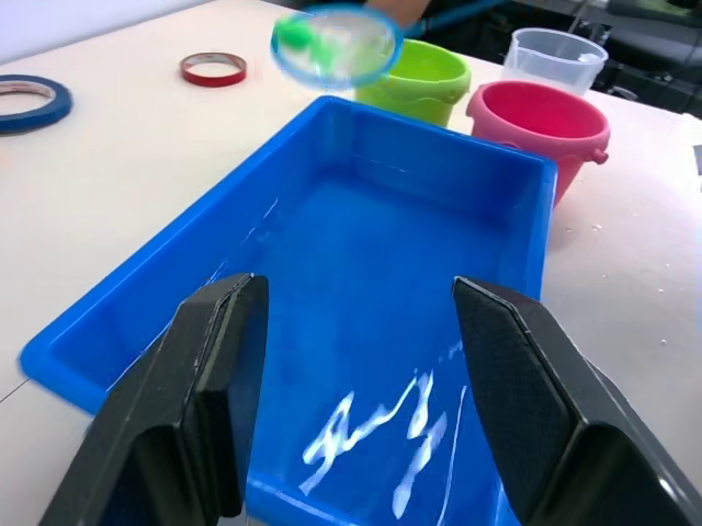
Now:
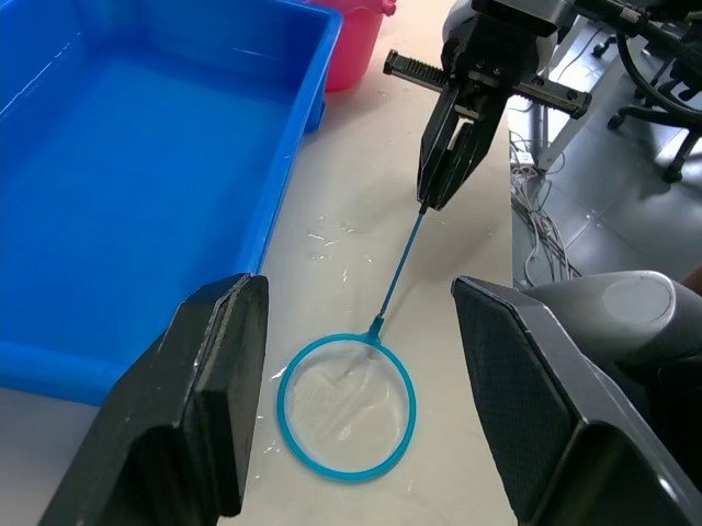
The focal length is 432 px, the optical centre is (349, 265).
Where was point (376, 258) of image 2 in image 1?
hidden
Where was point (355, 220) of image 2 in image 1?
hidden
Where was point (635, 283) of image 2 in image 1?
out of view
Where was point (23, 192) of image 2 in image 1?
hidden
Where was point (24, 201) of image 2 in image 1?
hidden
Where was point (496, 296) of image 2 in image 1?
on the gripper
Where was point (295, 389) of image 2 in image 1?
out of view
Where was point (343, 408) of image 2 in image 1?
out of view
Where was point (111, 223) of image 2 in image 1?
[327, 345]
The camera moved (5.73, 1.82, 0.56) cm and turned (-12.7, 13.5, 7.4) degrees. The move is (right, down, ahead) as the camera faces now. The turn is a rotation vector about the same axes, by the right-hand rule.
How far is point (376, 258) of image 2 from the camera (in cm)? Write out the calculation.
Same point in image 1: hidden, so can't triangulate
Depth ≈ 24.0 cm
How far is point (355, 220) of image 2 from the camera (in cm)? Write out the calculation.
Same point in image 1: hidden, so can't triangulate
Depth ≈ 25.5 cm
